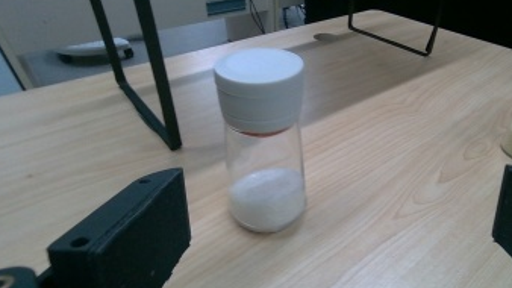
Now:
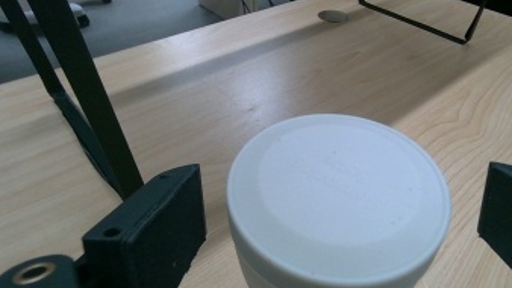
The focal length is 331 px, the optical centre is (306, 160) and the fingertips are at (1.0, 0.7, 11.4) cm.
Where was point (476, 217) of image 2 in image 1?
[397, 156]
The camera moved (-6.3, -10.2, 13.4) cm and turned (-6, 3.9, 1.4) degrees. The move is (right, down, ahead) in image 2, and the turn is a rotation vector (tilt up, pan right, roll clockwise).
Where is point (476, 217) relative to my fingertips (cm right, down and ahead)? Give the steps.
In image 1: (397, 156)
Lens distortion: small
Without the rotation = (397, 156) rotated by (6, -3.9, -1.4) degrees = (373, 120)
Shift in x = 373 - 476 = -103 px
Pixels from centre = 373 - 306 = 67 px
Depth = (focal length * move right - pixels from centre * move ahead) / shift = (331 * (-6.3) - 67 * 13.4) / (-103) = (-2085.3 - 897.8) / (-103) = -2983.1 / (-103) = 29.0 cm
Right of the camera ~ 15.1 cm
Down from the camera ~ 5.1 cm
From the fingertips = (right, down, depth) - fingertips = (15.1, 5.1, 29.0) - (1.0, 0.7, 11.4) = (14.1, 4.4, 17.6) cm
Would closing now pinch that exact spot? no
